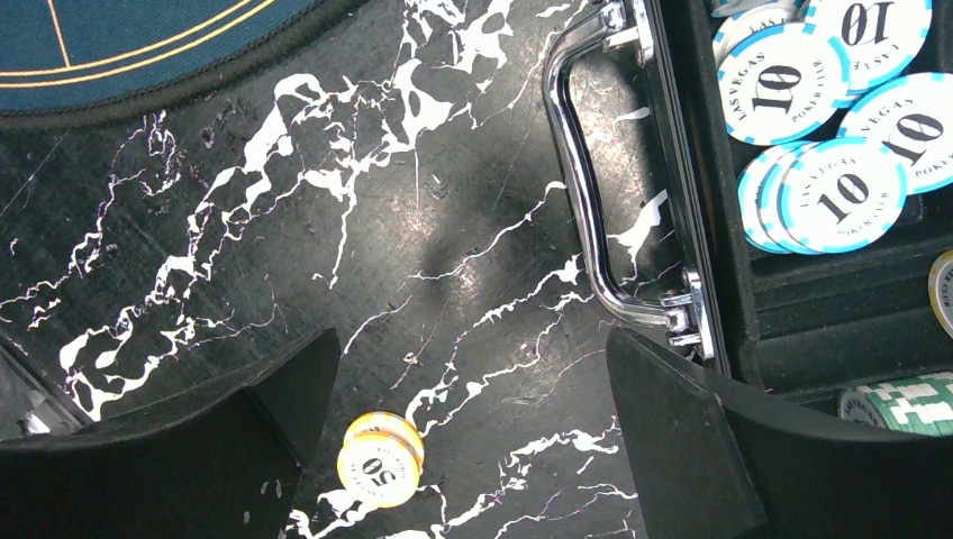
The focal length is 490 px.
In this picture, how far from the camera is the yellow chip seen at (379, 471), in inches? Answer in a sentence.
The camera sees the yellow chip seen at (379, 471) at a depth of 9.1 in.
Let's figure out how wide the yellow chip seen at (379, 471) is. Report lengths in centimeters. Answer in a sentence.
The estimated width of the yellow chip seen at (379, 471) is 4.0 cm.
